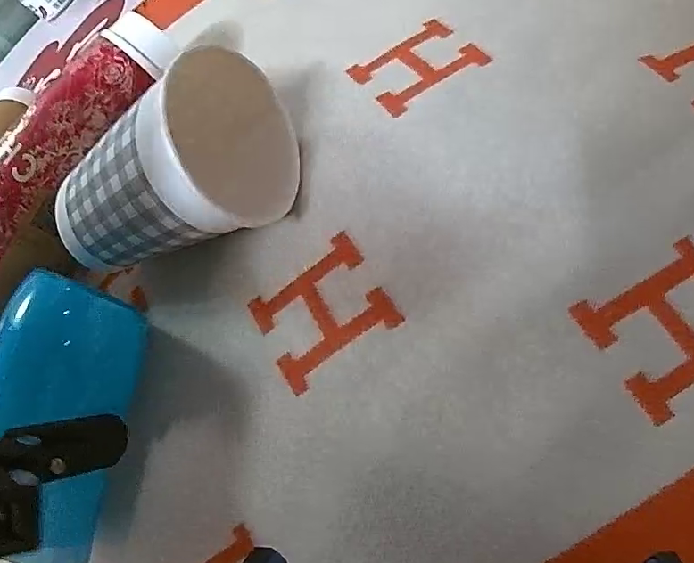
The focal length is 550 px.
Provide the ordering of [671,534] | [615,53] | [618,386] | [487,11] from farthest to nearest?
1. [487,11]
2. [615,53]
3. [618,386]
4. [671,534]

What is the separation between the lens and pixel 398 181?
20.3cm

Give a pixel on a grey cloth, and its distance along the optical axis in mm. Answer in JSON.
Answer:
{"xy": [527, 184], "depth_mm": 180}

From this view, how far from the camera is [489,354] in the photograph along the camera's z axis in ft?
0.53

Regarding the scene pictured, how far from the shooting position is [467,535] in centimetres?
14.5

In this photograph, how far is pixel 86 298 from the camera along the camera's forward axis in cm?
17.4

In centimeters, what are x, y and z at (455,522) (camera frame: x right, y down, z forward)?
(3.1, 7.1, 14.8)

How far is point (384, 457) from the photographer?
16.5 centimetres

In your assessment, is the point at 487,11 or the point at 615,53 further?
the point at 487,11

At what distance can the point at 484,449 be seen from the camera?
15.2 centimetres

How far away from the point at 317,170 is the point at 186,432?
0.379 feet

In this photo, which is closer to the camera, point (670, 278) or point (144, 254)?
point (670, 278)

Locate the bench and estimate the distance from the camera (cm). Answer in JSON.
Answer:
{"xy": [616, 256], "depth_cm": 15.7}

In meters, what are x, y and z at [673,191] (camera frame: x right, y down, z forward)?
(0.104, -0.036, 0.157)

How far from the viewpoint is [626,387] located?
14.1 centimetres

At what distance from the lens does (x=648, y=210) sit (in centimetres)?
15.8

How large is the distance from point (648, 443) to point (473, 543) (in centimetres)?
6.0

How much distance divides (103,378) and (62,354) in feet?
0.06

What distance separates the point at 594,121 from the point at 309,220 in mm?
112
